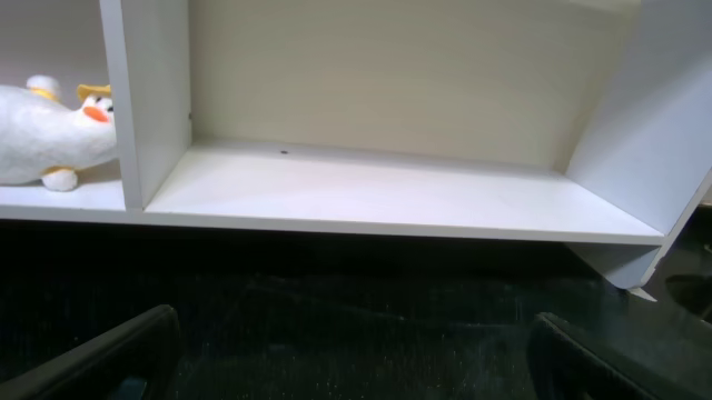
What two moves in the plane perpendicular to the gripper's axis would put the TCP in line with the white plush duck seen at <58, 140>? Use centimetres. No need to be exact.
left by 24 centimetres, down by 2 centimetres
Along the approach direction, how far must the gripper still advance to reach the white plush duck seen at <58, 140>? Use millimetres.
205 millimetres
